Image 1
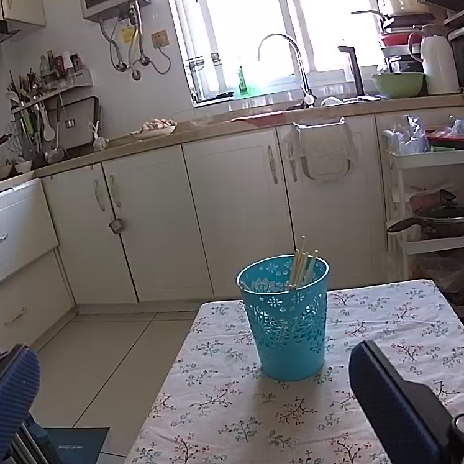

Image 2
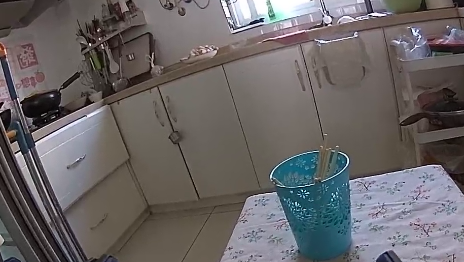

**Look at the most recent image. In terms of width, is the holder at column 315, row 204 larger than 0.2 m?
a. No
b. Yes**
a.

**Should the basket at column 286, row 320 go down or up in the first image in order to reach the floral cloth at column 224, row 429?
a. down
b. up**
a.

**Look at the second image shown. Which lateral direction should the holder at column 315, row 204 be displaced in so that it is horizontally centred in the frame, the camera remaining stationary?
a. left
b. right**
a.

